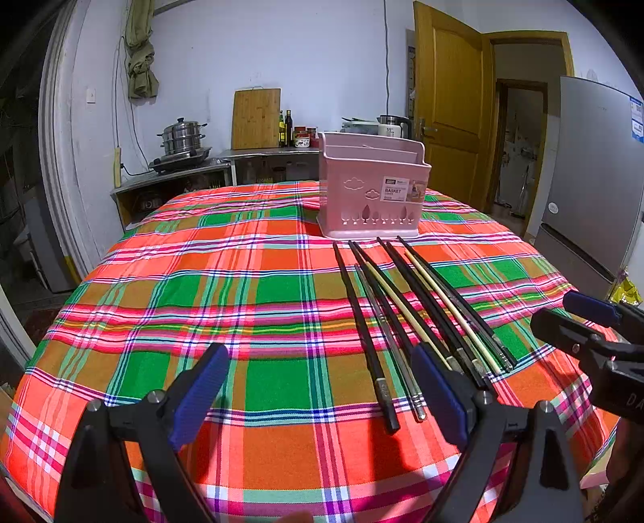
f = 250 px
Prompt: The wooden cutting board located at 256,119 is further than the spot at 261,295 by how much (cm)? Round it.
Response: About 112 centimetres further away.

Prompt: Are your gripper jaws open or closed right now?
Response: They're open.

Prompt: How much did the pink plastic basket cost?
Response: Can't tell from the photo.

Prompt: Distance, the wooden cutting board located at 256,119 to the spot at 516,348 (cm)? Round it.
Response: They're about 172 centimetres apart.

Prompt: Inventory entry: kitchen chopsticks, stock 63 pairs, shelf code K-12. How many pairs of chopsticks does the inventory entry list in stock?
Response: 63 pairs

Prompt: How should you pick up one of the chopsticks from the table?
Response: Grip it gently near its middle so that it stays balanced and doesn't roll away.

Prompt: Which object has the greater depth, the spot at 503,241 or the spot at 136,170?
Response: My answer is the spot at 136,170.

